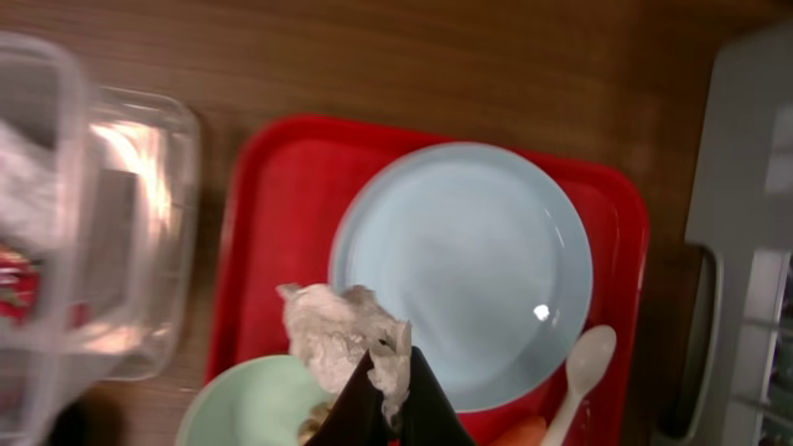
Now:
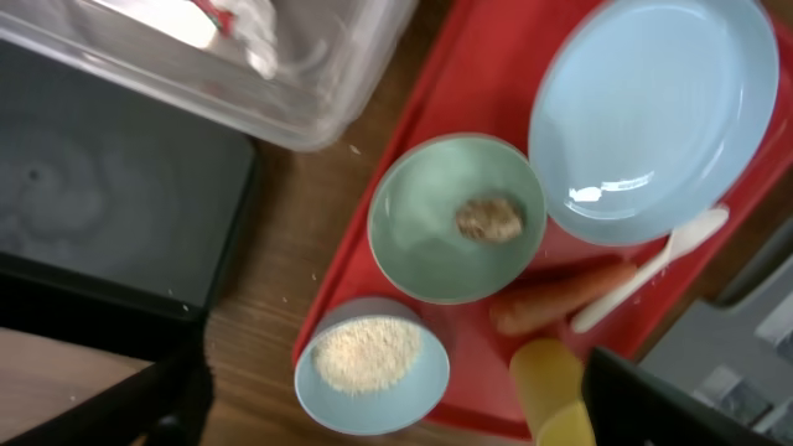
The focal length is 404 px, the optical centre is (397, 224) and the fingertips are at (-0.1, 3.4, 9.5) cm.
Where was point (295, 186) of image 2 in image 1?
[134, 438]
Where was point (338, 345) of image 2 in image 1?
out of view
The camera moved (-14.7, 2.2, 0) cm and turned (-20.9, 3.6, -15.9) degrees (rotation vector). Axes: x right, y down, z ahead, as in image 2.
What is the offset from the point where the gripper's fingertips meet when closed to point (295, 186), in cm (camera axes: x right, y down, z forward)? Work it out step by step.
In image 1: (134, 438)
Lens distortion: small
Corrected for the turn = (134, 438) rotated by (20.9, -3.6, 15.9) degrees = (93, 204)
Shift in x = 93 − 295 = -202 px
Pixels from centre = 93 − 397 = -304 px
Depth = (focal length × move right − pixels from centre × move ahead) ÷ shift = (404 × (-14.7) − (-304) × 0) ÷ (-202) = (-5938.8 − 0) ÷ (-202) = -5938.8 ÷ (-202) = 29.4 cm
Right of the camera = (x − centre x) × depth ÷ focal length = (295 − 397) × 29.4 ÷ 404 = -7.4 cm
Down from the camera = (y − centre y) × depth ÷ focal length = (186 − 224) × 29.4 ÷ 404 = -2.8 cm
From the fingertips = (right, down, depth) − fingertips = (-7.4, -2.8, 29.4) − (-0.1, 3.4, 9.5) = (-7.3, -6.2, 19.9) cm
Would closing now pinch that exact spot? no
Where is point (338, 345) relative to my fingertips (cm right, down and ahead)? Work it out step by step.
In image 1: out of view, so can't triangulate
Depth by eye ≈ 33.1 cm
Right of the camera = (x − centre x) × depth ÷ focal length = (338 − 397) × 33.1 ÷ 404 = -4.8 cm
Down from the camera = (y − centre y) × depth ÷ focal length = (345 − 224) × 33.1 ÷ 404 = 9.9 cm
From the fingertips = (right, down, depth) − fingertips = (-4.8, 9.9, 33.1) − (-0.1, 3.4, 9.5) = (-4.7, 6.5, 23.6) cm
Would closing now pinch that exact spot? no
